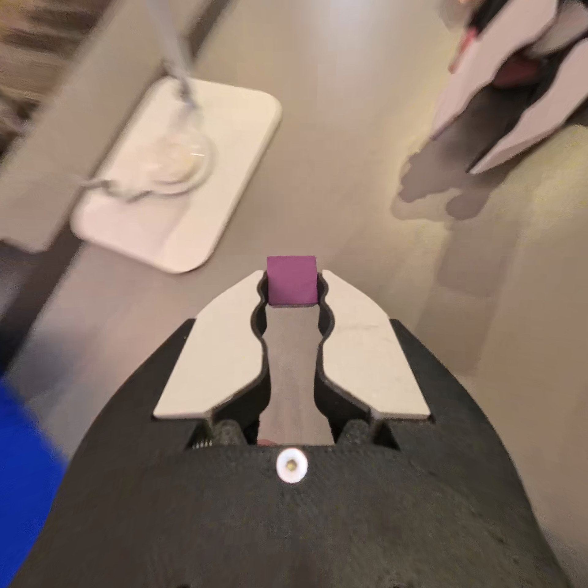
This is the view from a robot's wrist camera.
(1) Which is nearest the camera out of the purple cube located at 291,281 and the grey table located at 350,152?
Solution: The nearer one is the purple cube.
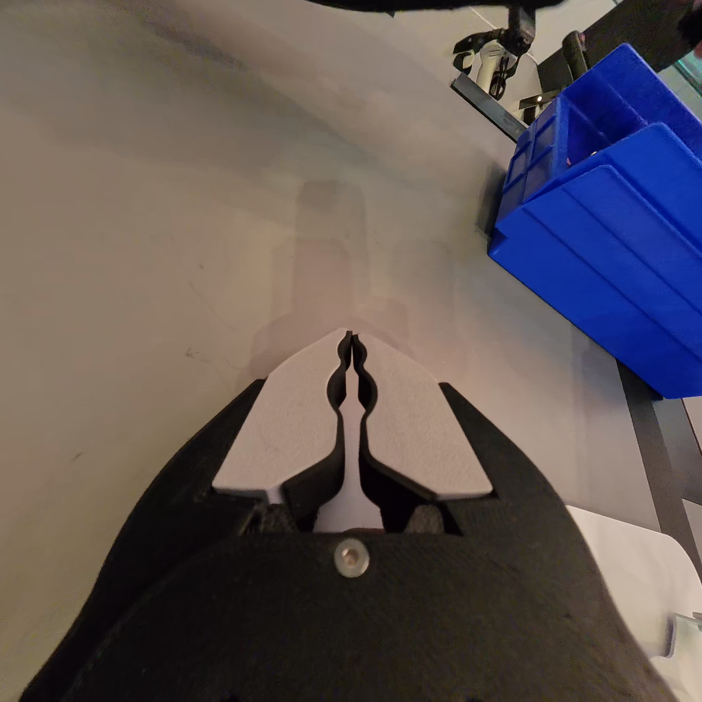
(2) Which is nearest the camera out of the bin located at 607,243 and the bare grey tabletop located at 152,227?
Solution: The nearer one is the bare grey tabletop.
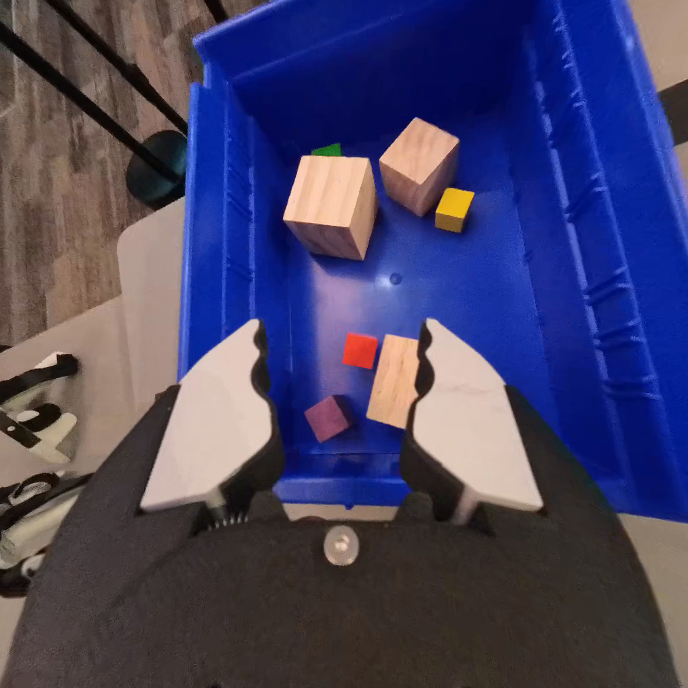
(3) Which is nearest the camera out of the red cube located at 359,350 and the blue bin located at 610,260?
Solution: The nearer one is the blue bin.
